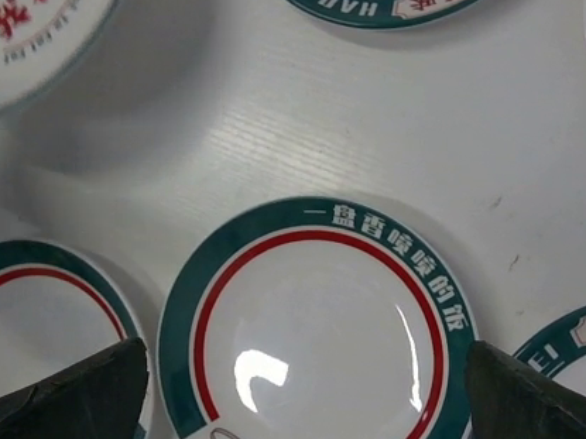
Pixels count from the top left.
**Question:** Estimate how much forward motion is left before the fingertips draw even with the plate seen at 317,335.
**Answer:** Roughly 4.5 inches.

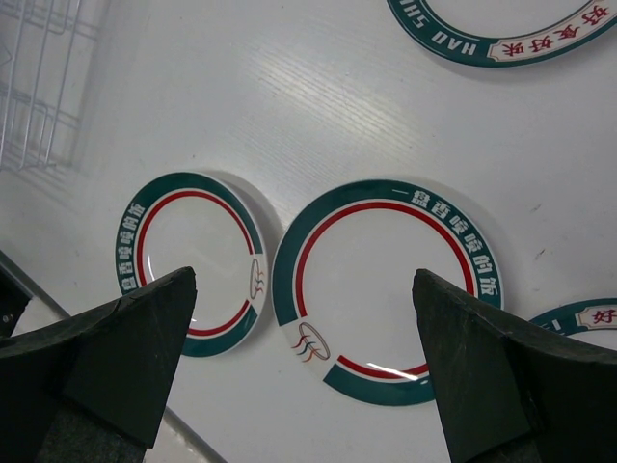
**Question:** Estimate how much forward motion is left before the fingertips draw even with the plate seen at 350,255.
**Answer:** Roughly 4.8 inches.

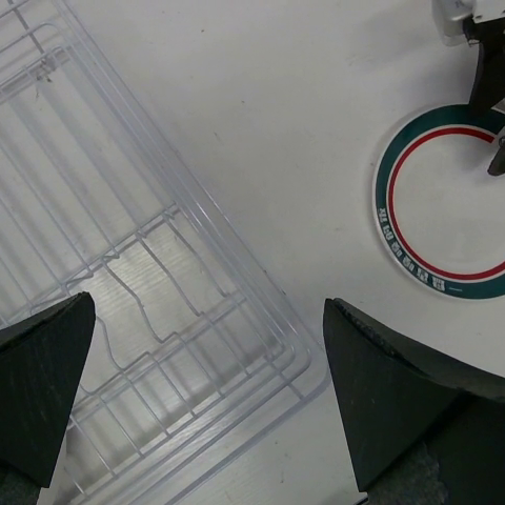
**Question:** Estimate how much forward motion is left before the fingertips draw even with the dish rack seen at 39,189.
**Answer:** Roughly 8.7 inches.

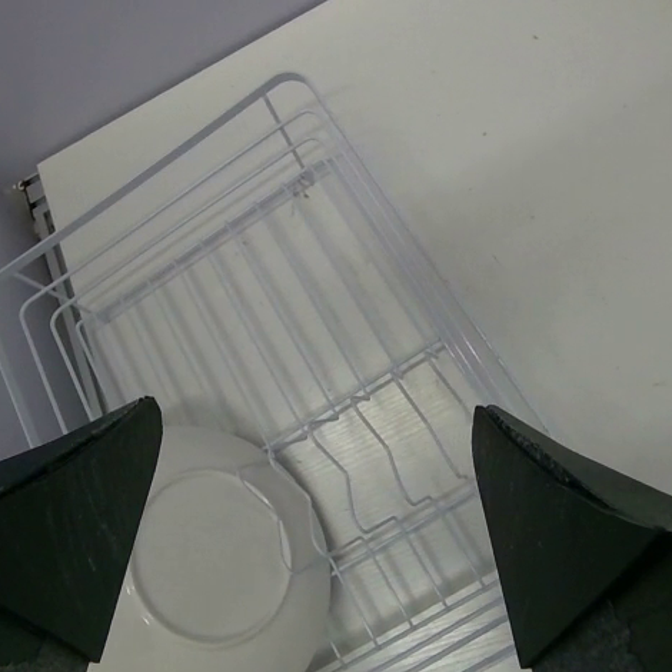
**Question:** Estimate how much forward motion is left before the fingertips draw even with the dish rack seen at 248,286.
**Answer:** Roughly 11.1 inches.

